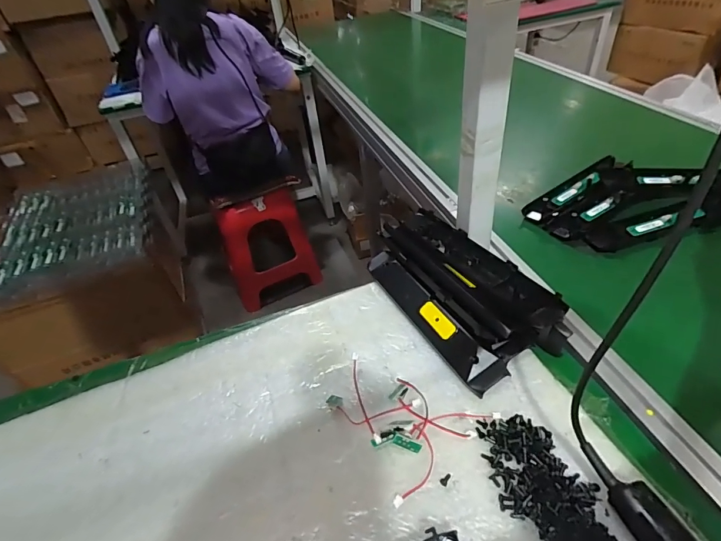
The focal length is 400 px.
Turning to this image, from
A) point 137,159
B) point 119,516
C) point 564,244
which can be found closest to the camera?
point 119,516

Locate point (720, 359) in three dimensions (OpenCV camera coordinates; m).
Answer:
(0.430, 0.106, 0.484)

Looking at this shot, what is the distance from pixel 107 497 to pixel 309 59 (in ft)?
5.411

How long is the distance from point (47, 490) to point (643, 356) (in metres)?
0.711

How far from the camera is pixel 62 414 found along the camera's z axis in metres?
0.521

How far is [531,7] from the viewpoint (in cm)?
215.7

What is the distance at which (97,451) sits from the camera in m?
0.471

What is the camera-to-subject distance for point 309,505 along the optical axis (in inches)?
15.95

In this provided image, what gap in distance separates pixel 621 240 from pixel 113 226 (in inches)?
56.05

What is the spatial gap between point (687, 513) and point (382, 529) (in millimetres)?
278

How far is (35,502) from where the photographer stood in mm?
434

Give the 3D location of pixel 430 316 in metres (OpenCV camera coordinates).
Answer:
(0.094, 0.061, 0.541)

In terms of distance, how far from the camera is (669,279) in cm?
57.8

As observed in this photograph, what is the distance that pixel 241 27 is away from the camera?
128.7 centimetres

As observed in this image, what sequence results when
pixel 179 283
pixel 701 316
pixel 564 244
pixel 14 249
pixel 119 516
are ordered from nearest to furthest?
pixel 119 516, pixel 701 316, pixel 564 244, pixel 14 249, pixel 179 283

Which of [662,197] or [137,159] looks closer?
[662,197]

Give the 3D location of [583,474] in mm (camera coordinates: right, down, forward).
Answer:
(218, 200, 397)

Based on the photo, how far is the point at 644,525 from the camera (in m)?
0.338

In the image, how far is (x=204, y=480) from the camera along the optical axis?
17.02 inches

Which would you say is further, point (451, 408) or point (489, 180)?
point (489, 180)

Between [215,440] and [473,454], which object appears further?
[215,440]

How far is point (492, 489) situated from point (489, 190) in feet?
1.191

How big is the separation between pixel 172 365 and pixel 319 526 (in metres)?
0.299
